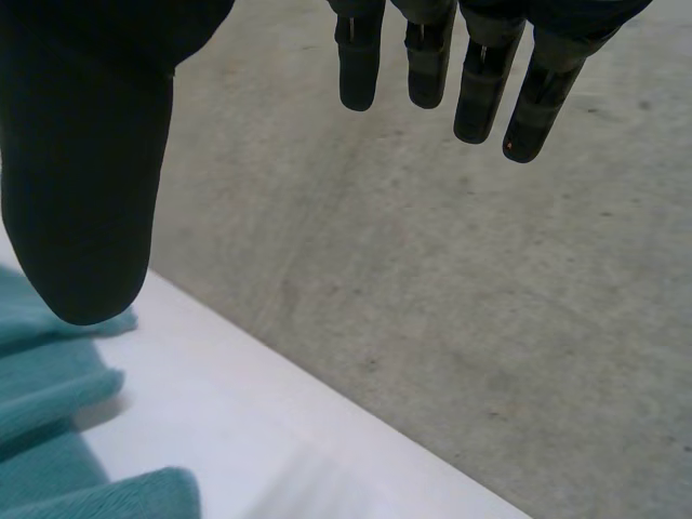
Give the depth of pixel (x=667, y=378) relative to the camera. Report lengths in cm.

Roughly 58.4 centimetres from the viewpoint.

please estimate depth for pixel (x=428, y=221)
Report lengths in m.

Somewhere near 0.669 metres.

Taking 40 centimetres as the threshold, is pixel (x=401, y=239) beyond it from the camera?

Yes.

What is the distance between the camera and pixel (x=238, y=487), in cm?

About 46.4 centimetres from the camera.

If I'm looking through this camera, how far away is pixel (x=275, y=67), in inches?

28.9 inches, roughly.

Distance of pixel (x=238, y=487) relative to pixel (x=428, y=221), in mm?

Best guess: 446 millimetres.

